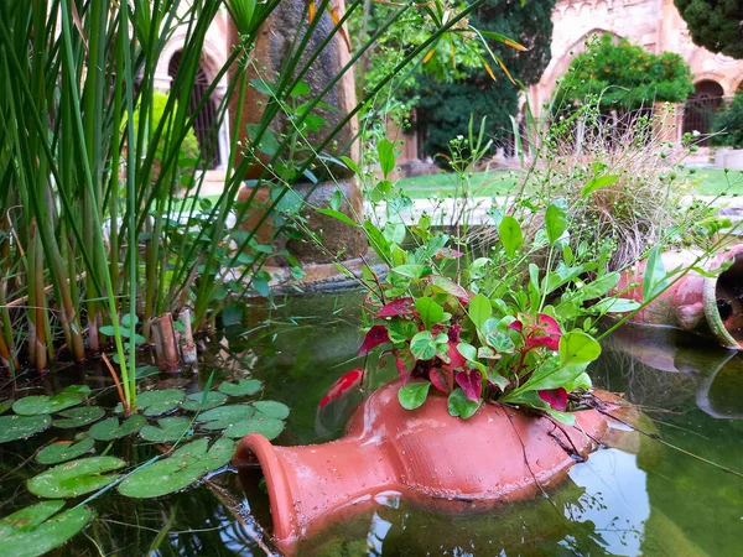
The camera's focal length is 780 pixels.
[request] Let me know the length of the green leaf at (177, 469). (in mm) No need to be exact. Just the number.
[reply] 149
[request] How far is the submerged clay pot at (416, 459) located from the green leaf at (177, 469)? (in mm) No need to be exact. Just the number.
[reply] 289
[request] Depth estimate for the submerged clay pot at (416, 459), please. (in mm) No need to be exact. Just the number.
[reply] 915
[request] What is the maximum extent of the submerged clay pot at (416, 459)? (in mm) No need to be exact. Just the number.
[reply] 430
